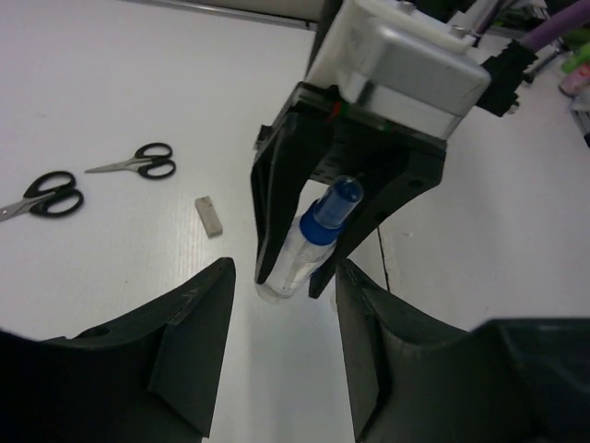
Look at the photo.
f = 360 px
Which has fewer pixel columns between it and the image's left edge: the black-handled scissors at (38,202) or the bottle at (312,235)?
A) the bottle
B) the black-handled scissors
B

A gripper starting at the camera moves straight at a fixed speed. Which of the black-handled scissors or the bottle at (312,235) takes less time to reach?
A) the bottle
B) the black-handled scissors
A

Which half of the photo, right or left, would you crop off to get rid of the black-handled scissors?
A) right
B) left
B

